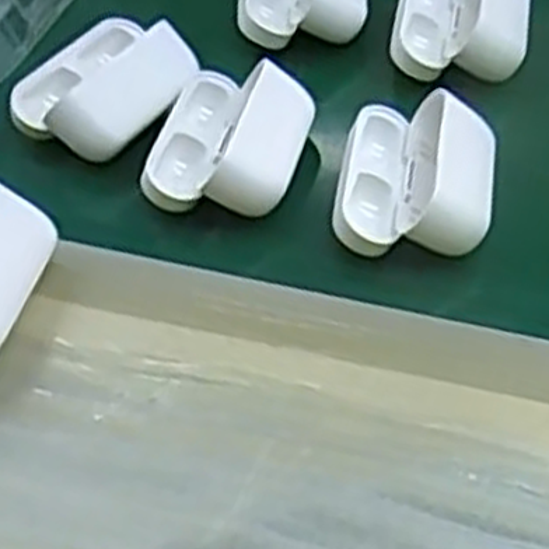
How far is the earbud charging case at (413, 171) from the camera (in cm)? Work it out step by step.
Opposite edges: (441, 87), (441, 255)
Actual size ~ 5.9 cm
Size in the image = 255 - 87 = 168 px
Focal length ~ 1080 px
Distance = focal length * actual size / size in the image = 1080 * 5.9 / 168 = 37.9 cm
